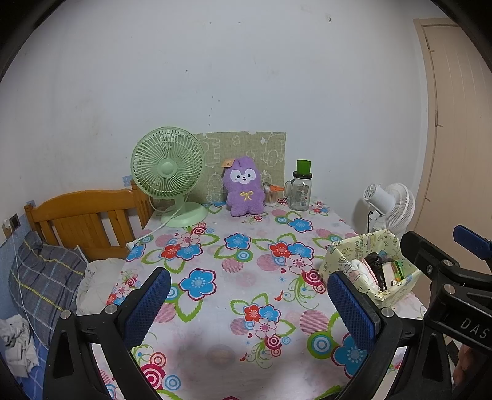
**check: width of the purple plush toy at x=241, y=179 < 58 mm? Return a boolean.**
false

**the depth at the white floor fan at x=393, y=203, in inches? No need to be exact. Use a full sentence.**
From the viewpoint of this photo, the white floor fan at x=393, y=203 is 28 in away.

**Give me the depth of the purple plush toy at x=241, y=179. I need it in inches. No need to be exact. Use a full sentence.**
The z-distance from the camera to the purple plush toy at x=241, y=179 is 26 in.

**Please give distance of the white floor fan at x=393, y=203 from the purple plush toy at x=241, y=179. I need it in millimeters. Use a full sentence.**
The vector from the white floor fan at x=393, y=203 to the purple plush toy at x=241, y=179 has a length of 732 mm.

